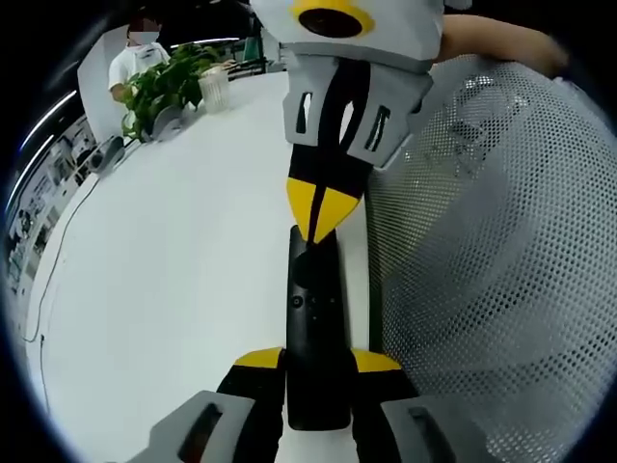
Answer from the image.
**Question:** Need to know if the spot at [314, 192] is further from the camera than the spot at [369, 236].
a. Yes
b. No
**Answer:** b

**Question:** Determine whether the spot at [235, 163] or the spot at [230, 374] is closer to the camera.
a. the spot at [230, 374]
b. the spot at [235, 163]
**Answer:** a

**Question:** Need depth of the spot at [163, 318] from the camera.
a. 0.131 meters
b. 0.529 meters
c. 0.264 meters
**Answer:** a

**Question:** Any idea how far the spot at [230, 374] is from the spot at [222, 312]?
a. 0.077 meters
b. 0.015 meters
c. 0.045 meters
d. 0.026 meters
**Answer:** a

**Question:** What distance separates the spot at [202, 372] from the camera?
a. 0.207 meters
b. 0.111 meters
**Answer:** b

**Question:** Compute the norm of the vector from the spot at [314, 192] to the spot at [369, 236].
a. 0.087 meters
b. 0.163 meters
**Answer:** a

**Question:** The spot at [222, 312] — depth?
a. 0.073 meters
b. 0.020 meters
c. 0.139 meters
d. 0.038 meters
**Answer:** c

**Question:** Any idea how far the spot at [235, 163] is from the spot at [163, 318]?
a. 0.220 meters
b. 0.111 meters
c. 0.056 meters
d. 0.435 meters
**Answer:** a

